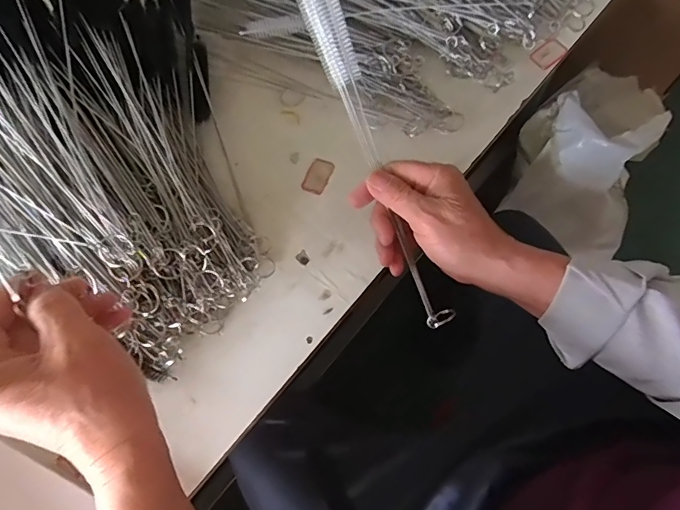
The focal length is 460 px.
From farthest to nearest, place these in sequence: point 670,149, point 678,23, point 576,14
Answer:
1. point 670,149
2. point 678,23
3. point 576,14

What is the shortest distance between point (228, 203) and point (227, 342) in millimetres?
125

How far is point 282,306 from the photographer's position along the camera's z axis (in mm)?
409

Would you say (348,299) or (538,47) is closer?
(348,299)

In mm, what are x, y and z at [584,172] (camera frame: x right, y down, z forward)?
(344, -115, 635)

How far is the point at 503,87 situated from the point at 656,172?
0.845m

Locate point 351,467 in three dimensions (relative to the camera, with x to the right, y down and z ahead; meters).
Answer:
(0.014, 0.230, 0.493)

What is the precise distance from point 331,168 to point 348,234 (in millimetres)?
70

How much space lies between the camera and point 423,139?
44.6 cm

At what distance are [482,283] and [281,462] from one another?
1.050 feet

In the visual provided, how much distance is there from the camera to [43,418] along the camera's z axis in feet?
0.816

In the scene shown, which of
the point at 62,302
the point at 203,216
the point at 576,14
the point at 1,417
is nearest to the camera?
the point at 1,417

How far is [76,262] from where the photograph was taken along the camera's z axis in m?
0.368

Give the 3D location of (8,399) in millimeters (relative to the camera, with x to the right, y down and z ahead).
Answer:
(-169, 74, 245)

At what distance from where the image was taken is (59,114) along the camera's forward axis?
39.0 centimetres

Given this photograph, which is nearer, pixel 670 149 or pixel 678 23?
pixel 678 23

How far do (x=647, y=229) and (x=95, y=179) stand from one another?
1286 millimetres

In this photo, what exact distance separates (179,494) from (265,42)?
410 millimetres

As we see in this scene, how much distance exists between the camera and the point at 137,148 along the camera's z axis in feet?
1.334

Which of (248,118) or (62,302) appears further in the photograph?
(248,118)

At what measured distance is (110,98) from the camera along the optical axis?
41.0cm

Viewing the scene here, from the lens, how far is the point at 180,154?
41.7cm

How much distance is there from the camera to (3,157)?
0.380m
